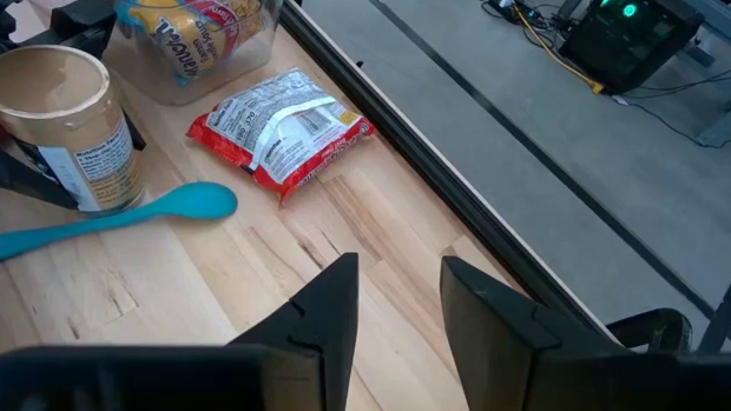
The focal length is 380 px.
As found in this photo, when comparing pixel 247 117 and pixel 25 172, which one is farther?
pixel 247 117

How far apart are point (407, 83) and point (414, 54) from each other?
0.261m

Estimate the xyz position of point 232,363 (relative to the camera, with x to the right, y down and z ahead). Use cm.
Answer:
(-1.2, 1.4, 3.4)

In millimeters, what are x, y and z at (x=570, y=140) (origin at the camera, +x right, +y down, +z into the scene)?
(1100, -349, 2050)

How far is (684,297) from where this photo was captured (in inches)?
64.93

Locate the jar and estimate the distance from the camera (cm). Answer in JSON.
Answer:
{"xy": [65, 121], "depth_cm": 20.6}

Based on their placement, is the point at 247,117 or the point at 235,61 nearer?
the point at 247,117

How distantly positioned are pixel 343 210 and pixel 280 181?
65 mm

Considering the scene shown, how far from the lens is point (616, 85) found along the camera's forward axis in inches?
94.37

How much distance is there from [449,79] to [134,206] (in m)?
1.987

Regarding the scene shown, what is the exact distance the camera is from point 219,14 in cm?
31.9

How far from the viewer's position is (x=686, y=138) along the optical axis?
2401mm

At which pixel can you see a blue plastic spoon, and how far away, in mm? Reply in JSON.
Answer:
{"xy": [119, 219], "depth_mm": 288}

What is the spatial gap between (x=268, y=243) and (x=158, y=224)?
8.6 centimetres

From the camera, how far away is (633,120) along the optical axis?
233.9cm

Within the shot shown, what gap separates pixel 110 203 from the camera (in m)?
0.277

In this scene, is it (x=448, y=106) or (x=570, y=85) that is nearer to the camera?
(x=448, y=106)

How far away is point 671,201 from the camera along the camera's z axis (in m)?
2.000

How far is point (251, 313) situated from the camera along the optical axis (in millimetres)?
283
